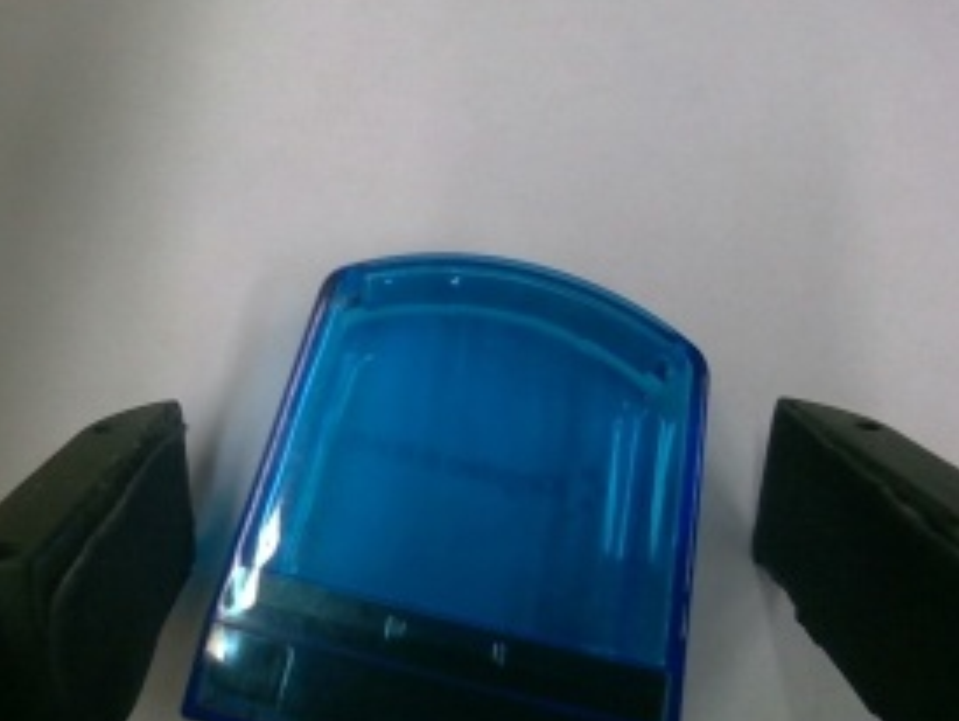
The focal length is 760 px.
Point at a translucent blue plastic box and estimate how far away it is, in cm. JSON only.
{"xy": [470, 516], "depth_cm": 9.3}
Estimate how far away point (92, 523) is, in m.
0.068
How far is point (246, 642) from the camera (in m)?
0.089
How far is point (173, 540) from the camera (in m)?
0.086
